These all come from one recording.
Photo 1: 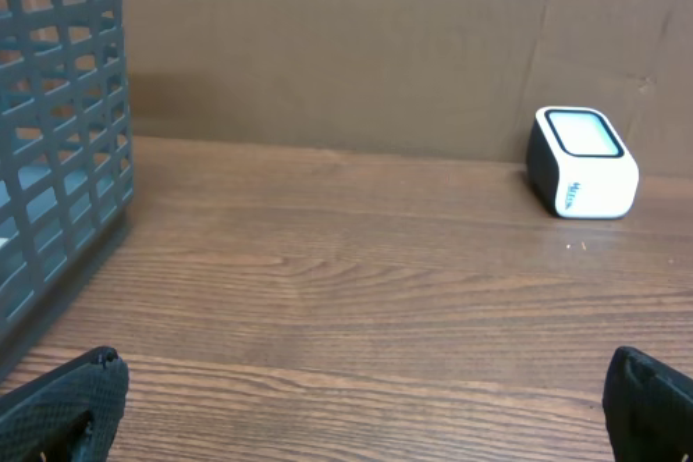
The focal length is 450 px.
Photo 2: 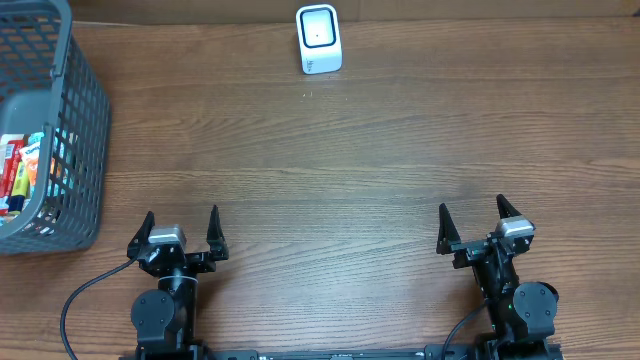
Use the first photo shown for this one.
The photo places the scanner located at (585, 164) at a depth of 0.470 m.
